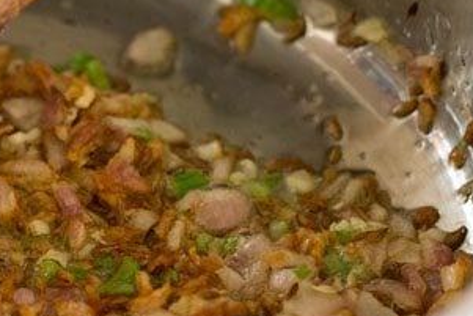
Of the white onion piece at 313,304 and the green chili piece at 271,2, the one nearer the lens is the white onion piece.
